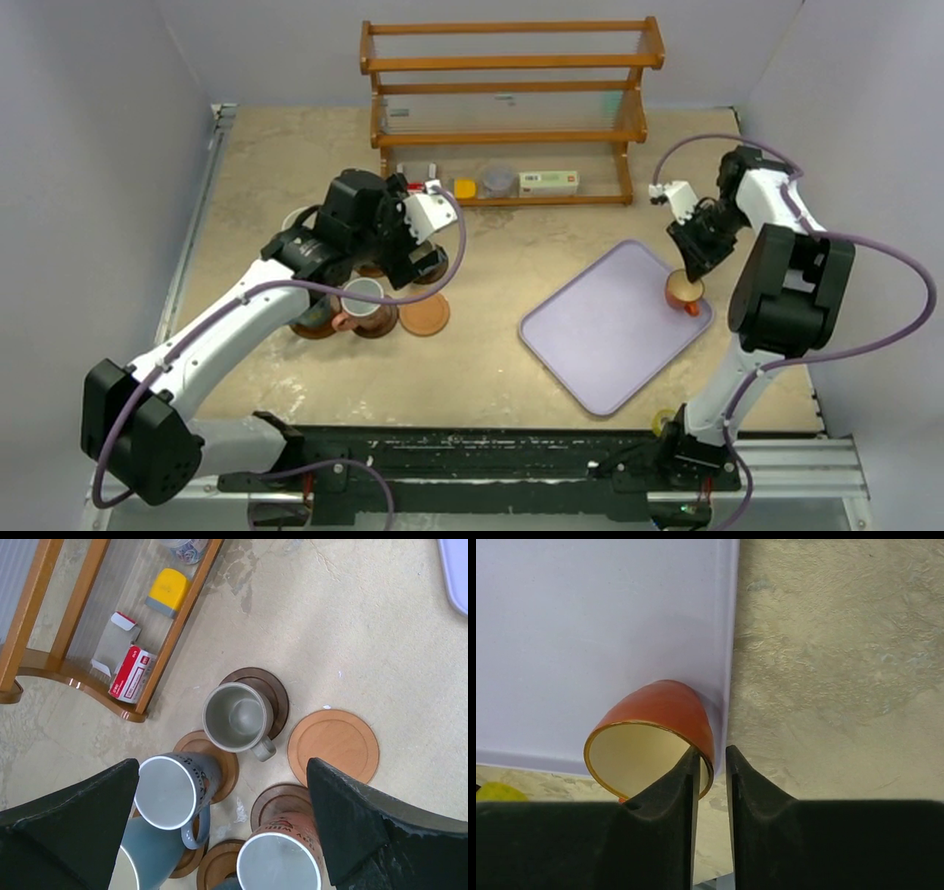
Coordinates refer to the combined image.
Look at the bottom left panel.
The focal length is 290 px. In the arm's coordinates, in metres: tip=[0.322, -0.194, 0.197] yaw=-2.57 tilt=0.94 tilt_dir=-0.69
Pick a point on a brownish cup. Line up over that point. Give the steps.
Brownish cup: at (281, 861)
Spot straight below the gripper: (289, 746)
Gap right in the image ≈ 0.004 m
Gap up in the image ≈ -0.098 m
Image right, in the arm's axes = (cos(yaw), sin(yaw)) = (cos(-2.57), sin(-2.57)) = (-0.841, -0.541)
Image up, in the arm's axes = (-sin(yaw), cos(yaw)) = (0.541, -0.841)
Move = gap right × image right + gap up × image up = 0.004 × (-0.841, -0.541) + (-0.098) × (0.541, -0.841) = (-0.056, 0.080) m
New position = tip + move = (0.322, -0.194) + (-0.056, 0.080) = (0.266, -0.114) m
Distance to move = √((-0.056)² + 0.080²) = 0.098 m
Lined up already (within 0.02 m)? 0.098 ≥ 0.02, so no
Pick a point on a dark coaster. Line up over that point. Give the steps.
Dark coaster: at (274, 688)
Spot straight below the gripper: (289, 746)
Gap right in the image ≈ -0.016 m
Gap up in the image ≈ 0.062 m
Image right, in the arm's axes = (cos(yaw), sin(yaw)) = (cos(-2.57), sin(-2.57)) = (-0.841, -0.541)
Image up, in the arm's axes = (-sin(yaw), cos(yaw)) = (0.541, -0.841)
Move = gap right × image right + gap up × image up = -0.016 × (-0.841, -0.541) + 0.062 × (0.541, -0.841) = (0.047, -0.043) m
New position = tip + move = (0.322, -0.194) + (0.047, -0.043) = (0.369, -0.237) m
Distance to move = √(0.047² + (-0.043)²) = 0.064 m
Lined up already (within 0.02 m)? 0.064 ≥ 0.02, so no
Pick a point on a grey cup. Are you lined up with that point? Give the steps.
Grey cup: at (238, 714)
Spot straight below the gripper: (289, 746)
Gap right in the image ≈ -0.057 m
Gap up in the image ≈ 0.035 m
Image right, in the arm's axes = (cos(yaw), sin(yaw)) = (cos(-2.57), sin(-2.57)) = (-0.841, -0.541)
Image up, in the arm's axes = (-sin(yaw), cos(yaw)) = (0.541, -0.841)
Move = gap right × image right + gap up × image up = -0.057 × (-0.841, -0.541) + 0.035 × (0.541, -0.841) = (0.067, 0.001) m
New position = tip + move = (0.322, -0.194) + (0.067, 0.001) = (0.389, -0.193) m
Distance to move = √(0.067² + 0.001²) = 0.067 m
Lined up (within 0.02 m)? 0.067 ≥ 0.02, so no
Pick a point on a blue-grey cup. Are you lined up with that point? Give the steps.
Blue-grey cup: at (172, 787)
Spot straight below the gripper: (289, 746)
Gap right in the image ≈ -0.095 m
Gap up in the image ≈ -0.037 m
Image right, in the arm's axes = (cos(yaw), sin(yaw)) = (cos(-2.57), sin(-2.57)) = (-0.841, -0.541)
Image up, in the arm's axes = (-sin(yaw), cos(yaw)) = (0.541, -0.841)
Move = gap right × image right + gap up × image up = -0.095 × (-0.841, -0.541) + (-0.037) × (0.541, -0.841) = (0.060, 0.083) m
New position = tip + move = (0.322, -0.194) + (0.060, 0.083) = (0.382, -0.111) m
Distance to move = √(0.060² + 0.083²) = 0.102 m
Lined up (within 0.02 m)? 0.102 ≥ 0.02, so no
